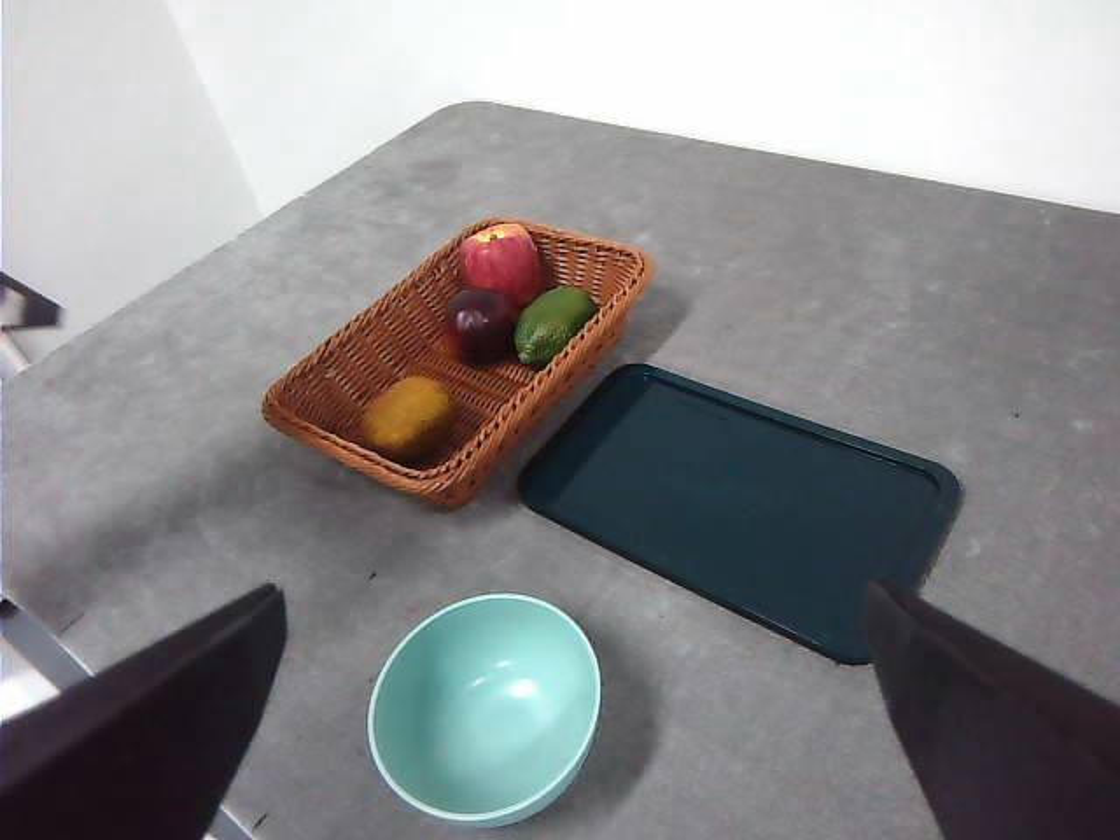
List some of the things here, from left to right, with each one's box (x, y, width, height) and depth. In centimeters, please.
1. brown wicker basket: [262, 217, 392, 291], 61.7 cm
2. orange yellow fruit: [360, 376, 97, 86], 55.3 cm
3. mint green bowl: [368, 593, 232, 235], 45.0 cm
4. red apple: [446, 287, 72, 77], 62.0 cm
5. red apple: [458, 222, 86, 88], 65.3 cm
6. green avocado: [514, 285, 83, 84], 60.7 cm
7. dark green tray: [520, 364, 441, 299], 51.6 cm

